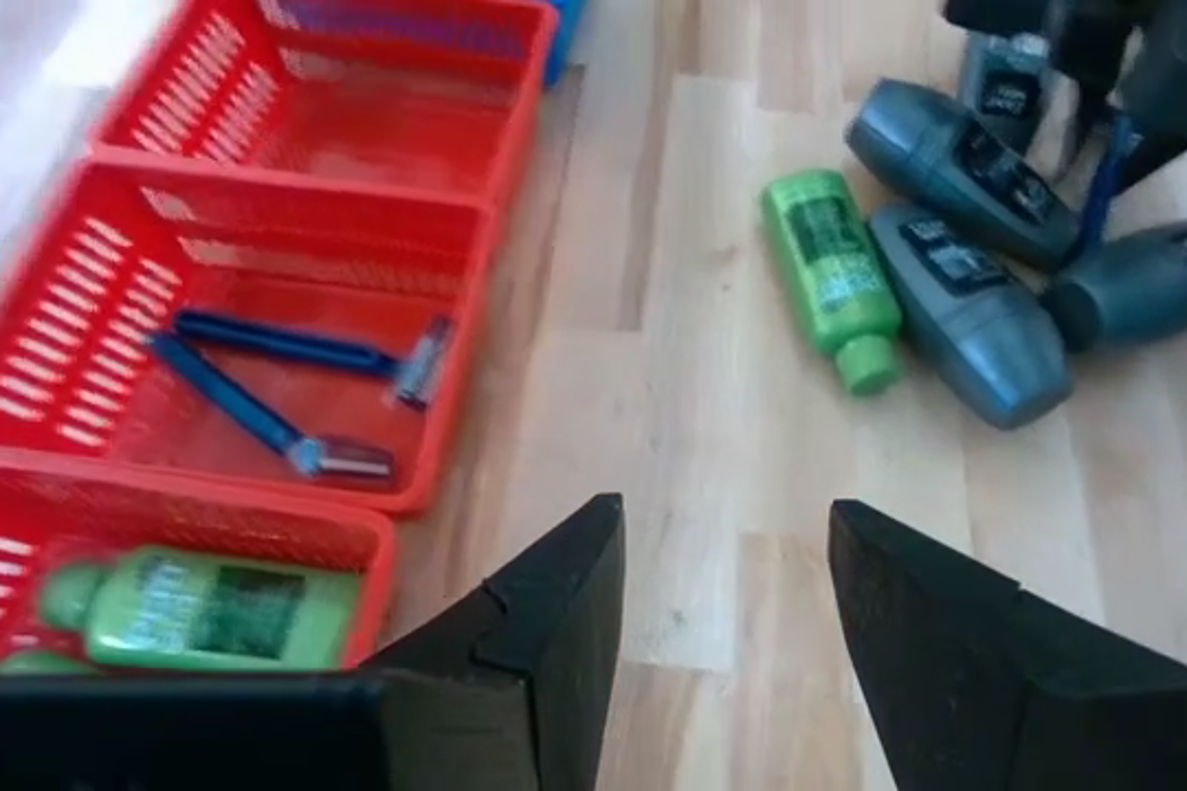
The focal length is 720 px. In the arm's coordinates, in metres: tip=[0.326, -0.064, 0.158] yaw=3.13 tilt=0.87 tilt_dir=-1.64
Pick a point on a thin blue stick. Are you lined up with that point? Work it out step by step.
Thin blue stick: at (1097, 185)
Spot straight below the gripper: (659, 687)
Gap right in the image ≈ 0.185 m
Gap up in the image ≈ 0.197 m
Image right, in the arm's axes = (cos(yaw), sin(yaw)) = (cos(3.13), sin(3.13)) = (-1.000, 0.012)
Image up, in the arm's axes = (-sin(yaw), cos(yaw)) = (-0.012, -1.000)
Move = gap right × image right + gap up × image up = 0.185 × (-1.000, 0.012) + 0.197 × (-0.012, -1.000) = (-0.187, -0.195) m
Goal = tip + move = (0.326, -0.064) + (-0.187, -0.195) = (0.139, -0.259) m
Distance to move = √((-0.187)² + (-0.195)²) = 0.270 m
Lined up (within 0.02 m)? 0.270 ≥ 0.02, so no
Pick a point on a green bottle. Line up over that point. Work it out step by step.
Green bottle: at (834, 273)
Spot straight below the gripper: (659, 687)
Gap right in the image ≈ 0.064 m
Gap up in the image ≈ 0.146 m
Image right, in the arm's axes = (cos(yaw), sin(yaw)) = (cos(3.13), sin(3.13)) = (-1.000, 0.012)
Image up, in the arm's axes = (-sin(yaw), cos(yaw)) = (-0.012, -1.000)
Move = gap right × image right + gap up × image up = 0.064 × (-1.000, 0.012) + 0.146 × (-0.012, -1.000) = (-0.066, -0.145) m
Goal = tip + move = (0.326, -0.064) + (-0.066, -0.145) = (0.260, -0.209) m
Distance to move = √((-0.066)² + (-0.145)²) = 0.159 m
Lined up before the move (within 0.02 m)? 0.159 ≥ 0.02, so no
